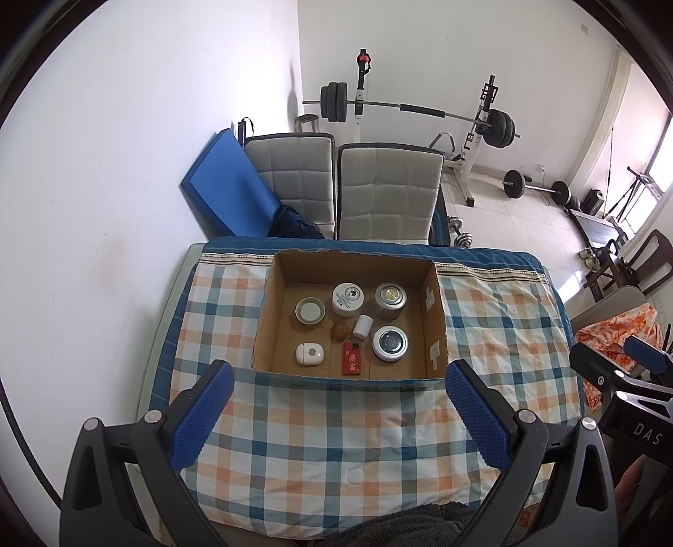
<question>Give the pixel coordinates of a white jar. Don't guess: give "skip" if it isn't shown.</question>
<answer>column 347, row 298</answer>
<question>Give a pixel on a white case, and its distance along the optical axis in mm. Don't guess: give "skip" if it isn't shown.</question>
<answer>column 309, row 352, 499 millimetres</answer>
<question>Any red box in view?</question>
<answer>Yep</answer>
